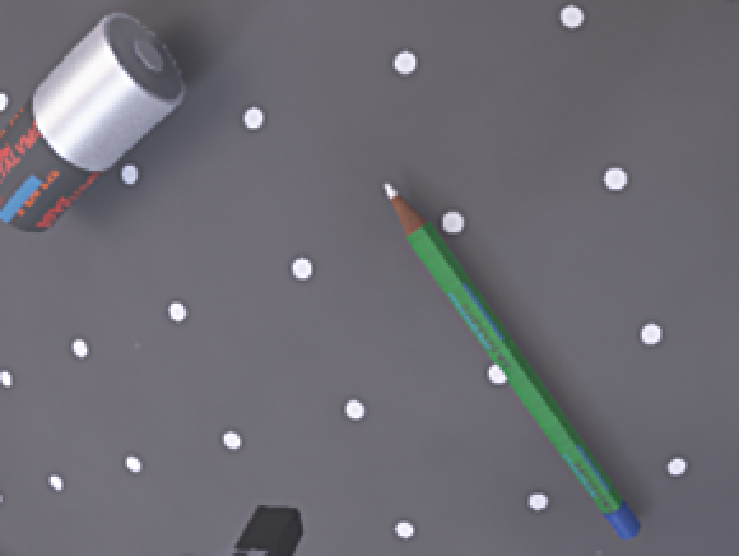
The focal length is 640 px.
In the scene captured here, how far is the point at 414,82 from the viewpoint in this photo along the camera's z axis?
16.5 centimetres

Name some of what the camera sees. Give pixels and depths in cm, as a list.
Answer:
- battery [80, 123]: 15.6 cm
- pencil [513, 365]: 16.9 cm

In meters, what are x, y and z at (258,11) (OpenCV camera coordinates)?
(-0.034, -0.075, 0.170)

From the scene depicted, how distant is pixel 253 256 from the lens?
18.6cm

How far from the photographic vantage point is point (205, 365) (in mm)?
199

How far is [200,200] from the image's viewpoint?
18.6 centimetres

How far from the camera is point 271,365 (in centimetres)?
19.4

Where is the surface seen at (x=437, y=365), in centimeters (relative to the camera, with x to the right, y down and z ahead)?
(1.9, 2.5, 18.2)

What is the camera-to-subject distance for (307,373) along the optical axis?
0.191 m

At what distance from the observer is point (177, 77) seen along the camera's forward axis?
17.4cm

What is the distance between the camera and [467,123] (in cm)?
16.4
